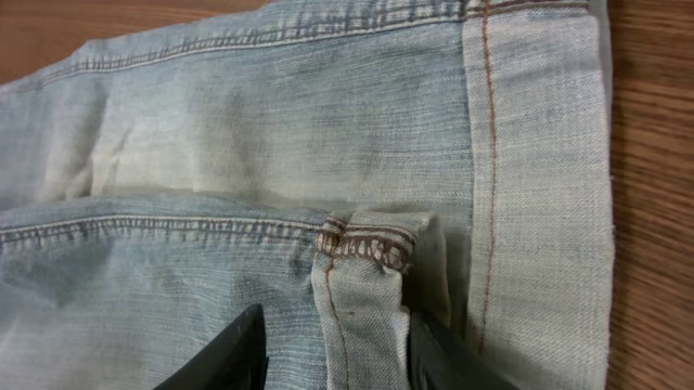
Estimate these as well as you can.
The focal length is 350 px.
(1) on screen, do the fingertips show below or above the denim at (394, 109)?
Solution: below
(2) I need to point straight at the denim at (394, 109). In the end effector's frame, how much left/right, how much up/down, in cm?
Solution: 1.8 right and 4.6 up
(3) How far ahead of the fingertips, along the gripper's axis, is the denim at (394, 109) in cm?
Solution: 5.5
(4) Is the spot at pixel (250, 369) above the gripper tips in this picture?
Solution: no
